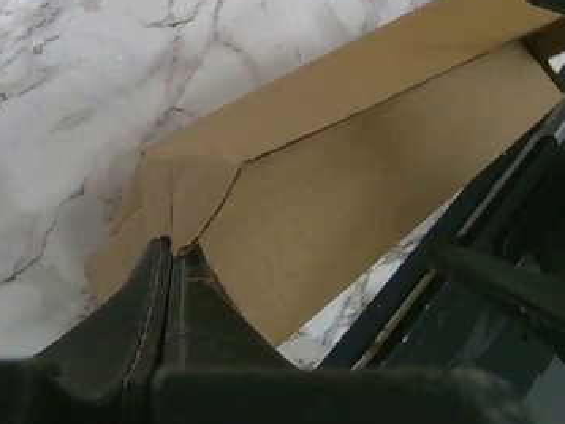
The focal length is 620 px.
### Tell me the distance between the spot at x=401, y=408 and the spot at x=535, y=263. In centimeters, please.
Around 45.7 centimeters

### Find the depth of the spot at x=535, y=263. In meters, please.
Around 0.458 meters

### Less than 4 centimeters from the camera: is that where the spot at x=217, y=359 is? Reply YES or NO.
NO

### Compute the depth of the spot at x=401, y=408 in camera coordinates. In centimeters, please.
Around 3.3 centimeters

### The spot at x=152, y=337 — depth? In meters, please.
Around 0.086 meters

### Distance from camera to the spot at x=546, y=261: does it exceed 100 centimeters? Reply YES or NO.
NO

